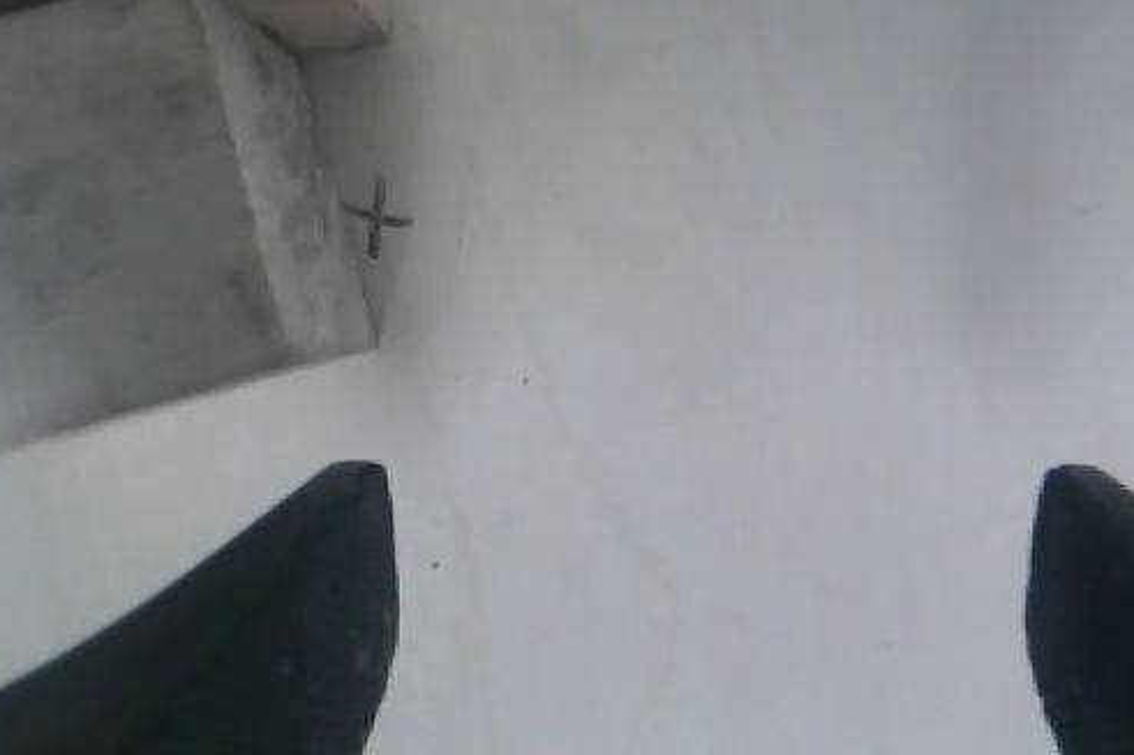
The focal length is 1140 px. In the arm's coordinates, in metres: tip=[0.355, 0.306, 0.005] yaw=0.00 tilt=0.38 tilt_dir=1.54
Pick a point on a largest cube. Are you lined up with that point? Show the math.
Largest cube: at (167, 257)
Going straight down, the gripper lands at: (700, 486)
Gap right in the picture ≈ -0.050 m
Gap up in the picture ≈ 0.029 m
Picture right, in the arm's axes = (cos(yaw), sin(yaw)) = (cos(0.00), sin(0.00)) = (1.000, 0.000)
Picture up, in the arm's axes = (-sin(yaw), cos(yaw)) = (0.000, 1.000)
Move = gap right × picture right + gap up × picture up = -0.050 × (1.000, 0.000) + 0.029 × (0.000, 1.000) = (-0.050, 0.029) m
Goal = tip + move = (0.355, 0.306) + (-0.050, 0.029) = (0.305, 0.335) m
Length of the move = √((-0.050)² + 0.029²) = 0.058 m
Lined up (within 0.02 m)? 0.058 ≥ 0.02, so no
